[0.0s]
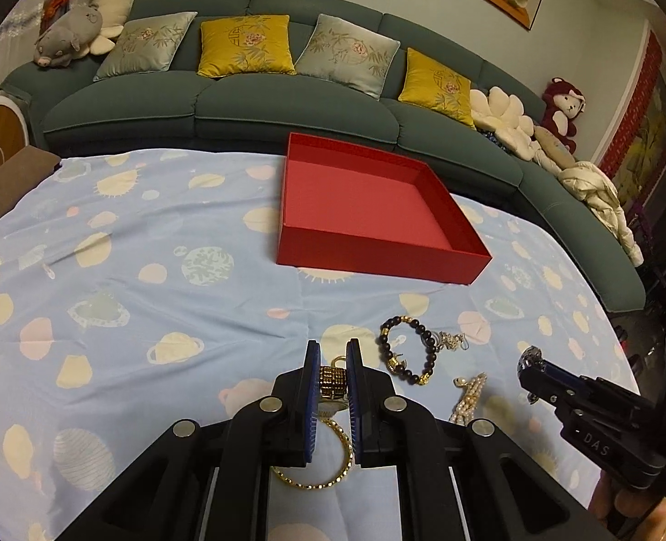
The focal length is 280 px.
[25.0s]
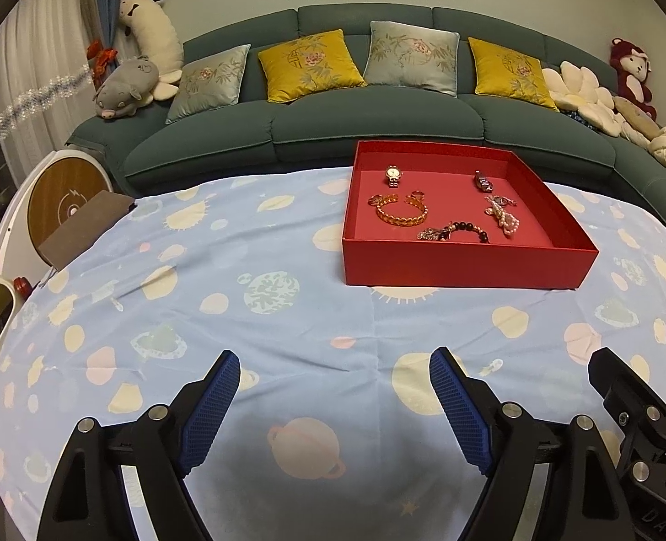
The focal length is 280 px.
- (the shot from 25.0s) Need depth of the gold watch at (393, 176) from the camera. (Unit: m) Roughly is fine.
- The gold watch at (393, 176) sits about 0.35 m away.
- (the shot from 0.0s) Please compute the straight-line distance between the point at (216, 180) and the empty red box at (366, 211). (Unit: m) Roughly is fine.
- I'd say 0.21 m.
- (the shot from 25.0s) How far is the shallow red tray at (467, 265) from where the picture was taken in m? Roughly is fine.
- Close to 0.21 m.
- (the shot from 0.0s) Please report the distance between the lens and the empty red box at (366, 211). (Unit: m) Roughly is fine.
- Maybe 0.38 m.
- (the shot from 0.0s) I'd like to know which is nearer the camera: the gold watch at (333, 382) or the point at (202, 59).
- The gold watch at (333, 382) is closer to the camera.
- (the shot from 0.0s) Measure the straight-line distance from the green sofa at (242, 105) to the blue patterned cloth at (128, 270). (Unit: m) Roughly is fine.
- Around 0.76 m.
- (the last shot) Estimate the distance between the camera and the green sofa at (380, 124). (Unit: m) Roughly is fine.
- Its depth is about 0.79 m.
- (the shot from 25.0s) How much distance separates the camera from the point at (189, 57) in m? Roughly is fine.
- Roughly 1.16 m from the viewpoint.
